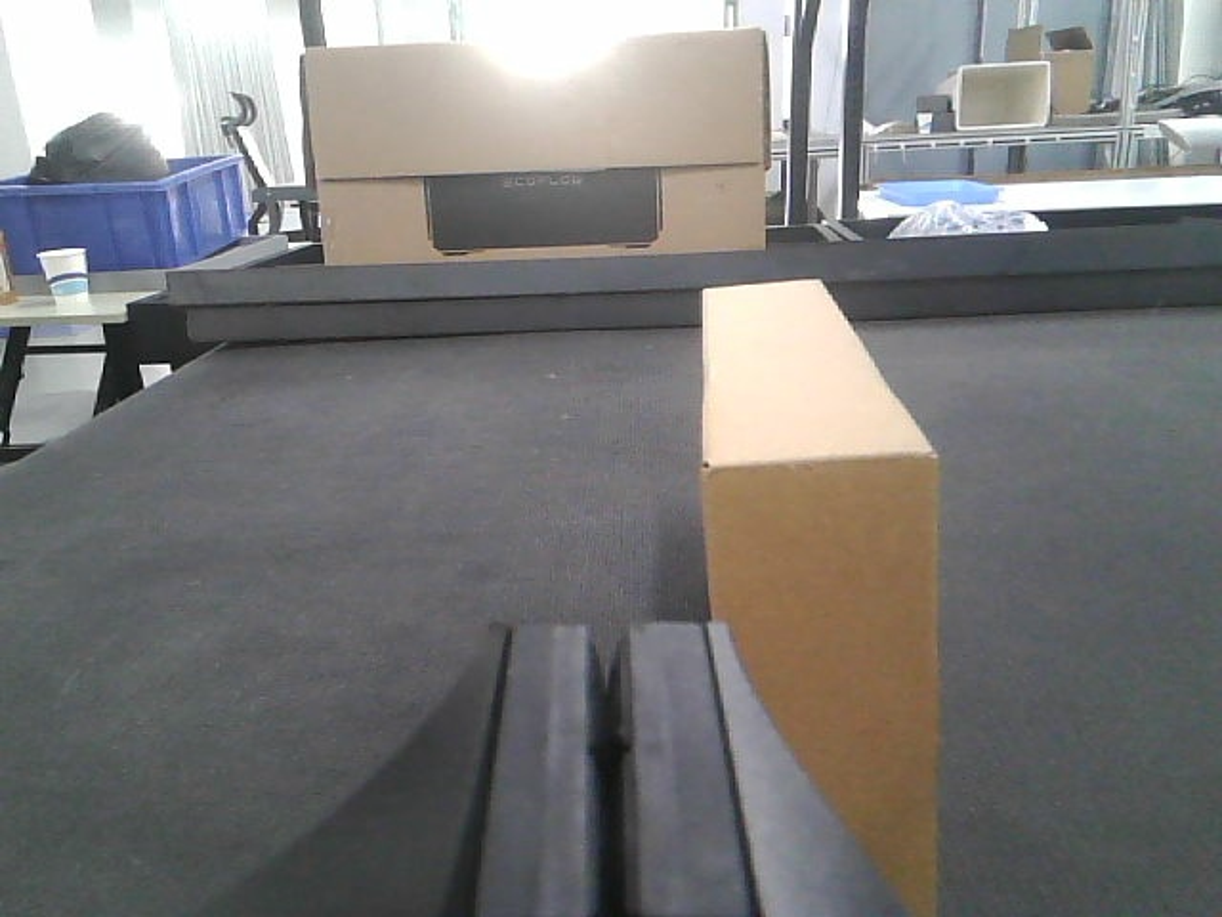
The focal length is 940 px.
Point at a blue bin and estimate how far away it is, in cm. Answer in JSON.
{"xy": [172, 220], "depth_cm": 160.3}
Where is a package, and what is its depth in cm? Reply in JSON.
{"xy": [821, 469], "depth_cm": 20.1}
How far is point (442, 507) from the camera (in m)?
0.574
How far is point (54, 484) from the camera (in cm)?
65.9
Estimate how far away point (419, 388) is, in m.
0.828
